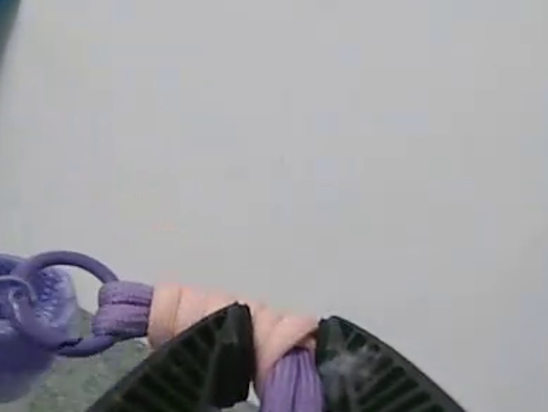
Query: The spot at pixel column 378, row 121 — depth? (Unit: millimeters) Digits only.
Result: 411
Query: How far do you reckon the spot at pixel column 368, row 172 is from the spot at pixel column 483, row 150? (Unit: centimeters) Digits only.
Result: 7.5
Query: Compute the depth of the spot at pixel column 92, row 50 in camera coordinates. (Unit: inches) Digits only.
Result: 18.4
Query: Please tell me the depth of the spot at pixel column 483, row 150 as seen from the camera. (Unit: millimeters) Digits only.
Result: 394
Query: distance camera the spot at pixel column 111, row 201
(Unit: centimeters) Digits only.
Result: 48.5
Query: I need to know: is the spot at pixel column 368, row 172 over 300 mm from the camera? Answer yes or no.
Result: yes
